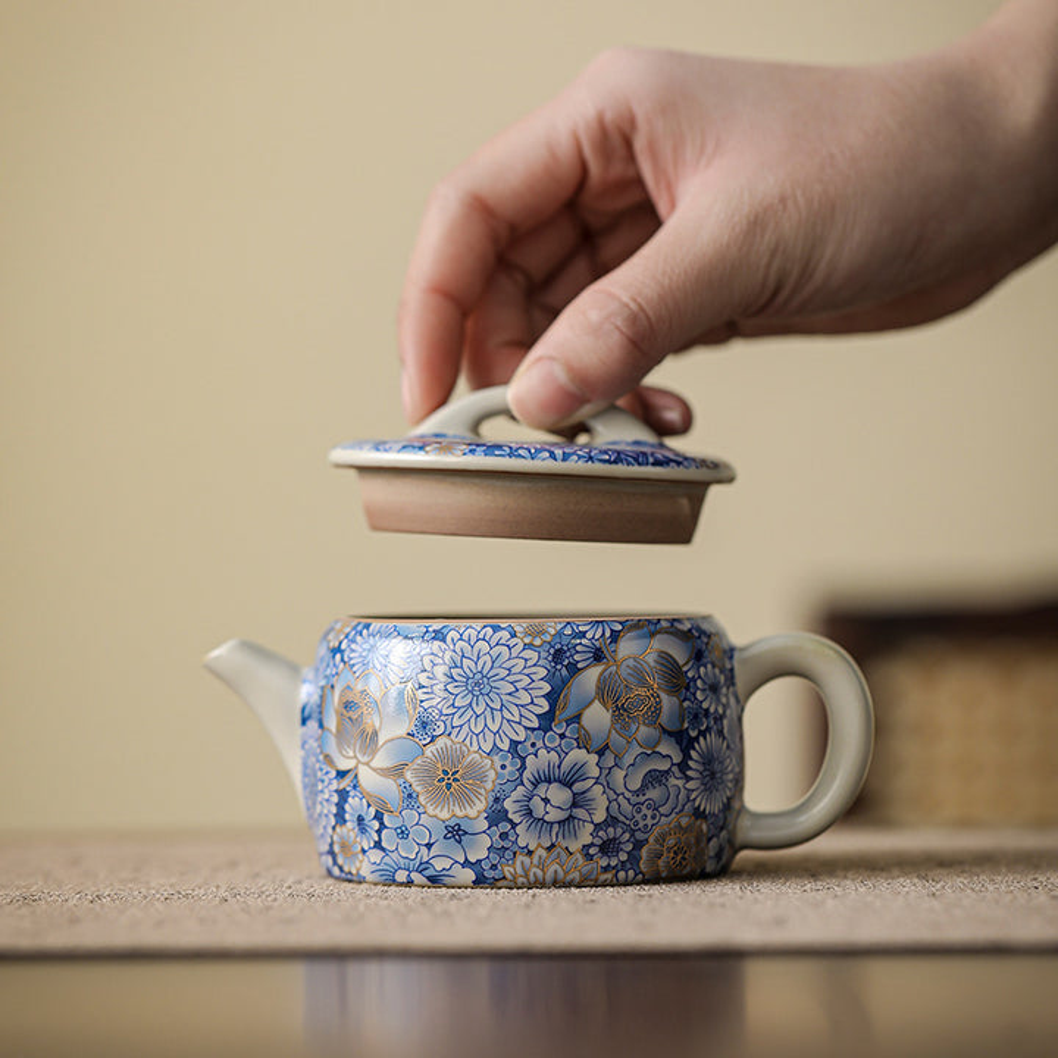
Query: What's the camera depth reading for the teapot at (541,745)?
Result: Its depth is about 17.4 inches.
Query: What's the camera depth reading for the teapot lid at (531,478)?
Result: Its depth is about 18.1 inches.
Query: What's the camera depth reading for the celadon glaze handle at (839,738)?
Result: Its depth is about 19.1 inches.
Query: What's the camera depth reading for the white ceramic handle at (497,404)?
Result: Its depth is about 19.5 inches.
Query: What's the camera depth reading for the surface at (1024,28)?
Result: Its depth is about 24.5 inches.
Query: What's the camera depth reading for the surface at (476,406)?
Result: Its depth is about 19.3 inches.
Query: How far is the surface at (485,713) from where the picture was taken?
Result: 17.5 inches or so.
